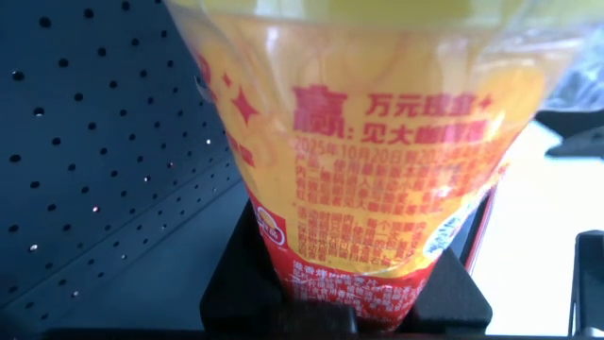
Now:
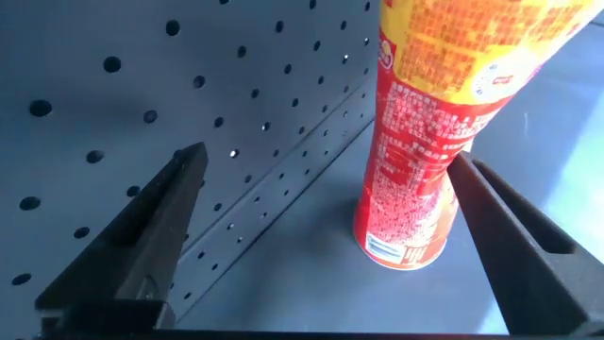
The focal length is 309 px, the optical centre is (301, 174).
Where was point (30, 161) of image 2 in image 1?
[79, 147]
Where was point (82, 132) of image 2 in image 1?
[102, 139]
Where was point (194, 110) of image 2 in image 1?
[152, 137]
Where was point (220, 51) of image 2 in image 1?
[169, 112]
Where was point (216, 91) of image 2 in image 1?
[165, 130]
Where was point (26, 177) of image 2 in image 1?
[75, 154]
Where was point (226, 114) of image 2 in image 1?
[168, 142]
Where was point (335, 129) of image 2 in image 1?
[234, 164]
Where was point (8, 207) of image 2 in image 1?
[63, 167]
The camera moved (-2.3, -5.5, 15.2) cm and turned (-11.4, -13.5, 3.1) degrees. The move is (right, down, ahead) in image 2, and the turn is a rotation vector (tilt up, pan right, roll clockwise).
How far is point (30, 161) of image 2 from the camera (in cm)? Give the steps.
Same point in image 1: (79, 147)
Lens distortion: small
Without the rotation = (79, 147) rotated by (11.4, 13.5, -3.1) degrees = (168, 100)
Parallax in x = 168 - 30 = 138 px
Pixels from centre = 168 - 301 = -133 px
Depth = (focal length * move right - pixels from centre * move ahead) / parallax = (309 * (-2.3) - (-133) * 15.2) / 138 = (-710.7 - (-2021.6)) / 138 = 1310.9 / 138 = 9.5 cm
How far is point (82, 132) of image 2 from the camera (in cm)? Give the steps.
Same point in image 1: (102, 139)
Lens distortion: small
Without the rotation = (102, 139) rotated by (11.4, 13.5, -3.1) degrees = (185, 90)
Parallax in x = 185 - 82 = 103 px
Pixels from centre = 185 - 301 = -116 px
Depth = (focal length * move right - pixels from centre * move ahead) / parallax = (309 * (-2.3) - (-116) * 15.2) / 103 = (-710.7 - (-1763.2)) / 103 = 1052.5 / 103 = 10.2 cm
